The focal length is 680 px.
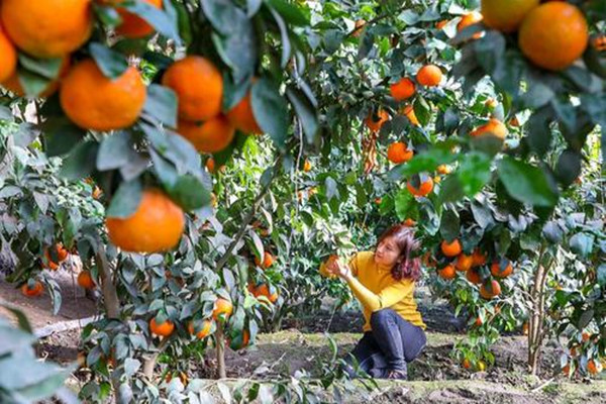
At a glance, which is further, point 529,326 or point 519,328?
point 519,328

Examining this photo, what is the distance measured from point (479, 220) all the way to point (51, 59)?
1.35m

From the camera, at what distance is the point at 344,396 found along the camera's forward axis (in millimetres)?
2033

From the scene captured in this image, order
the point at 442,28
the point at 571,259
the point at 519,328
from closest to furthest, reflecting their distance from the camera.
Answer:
the point at 442,28 < the point at 571,259 < the point at 519,328

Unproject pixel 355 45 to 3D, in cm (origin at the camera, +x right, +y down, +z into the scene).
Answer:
(14, -43, 186)

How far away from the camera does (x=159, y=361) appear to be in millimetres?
2283

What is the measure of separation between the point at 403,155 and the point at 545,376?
6.57ft

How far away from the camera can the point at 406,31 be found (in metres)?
1.52

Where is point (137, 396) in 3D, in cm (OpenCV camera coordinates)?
(-40, 47, 165)

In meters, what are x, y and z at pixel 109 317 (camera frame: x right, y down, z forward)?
(-0.52, 0.31, 1.82)

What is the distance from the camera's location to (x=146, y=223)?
1.85 ft

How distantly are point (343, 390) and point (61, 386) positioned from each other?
59.1 inches

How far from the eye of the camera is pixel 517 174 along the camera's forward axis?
0.56 m

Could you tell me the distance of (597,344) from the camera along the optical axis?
2289 millimetres

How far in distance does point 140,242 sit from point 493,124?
38.3 inches

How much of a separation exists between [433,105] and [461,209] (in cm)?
29

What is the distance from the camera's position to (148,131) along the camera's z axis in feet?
1.86

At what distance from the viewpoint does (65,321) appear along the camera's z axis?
348 centimetres

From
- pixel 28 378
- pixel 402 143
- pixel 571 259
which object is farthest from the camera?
pixel 571 259

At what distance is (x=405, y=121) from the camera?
63.7 inches

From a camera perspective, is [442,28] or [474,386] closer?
[442,28]

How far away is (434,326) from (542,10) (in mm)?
4875

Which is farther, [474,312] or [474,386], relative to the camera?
[474,312]
